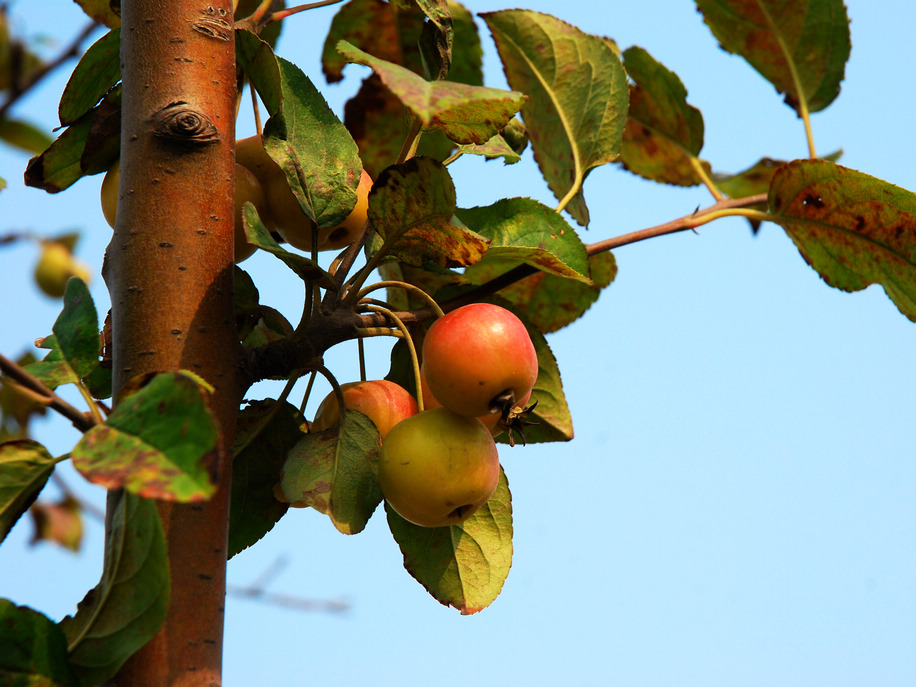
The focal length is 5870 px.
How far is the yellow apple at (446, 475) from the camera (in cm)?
163.1
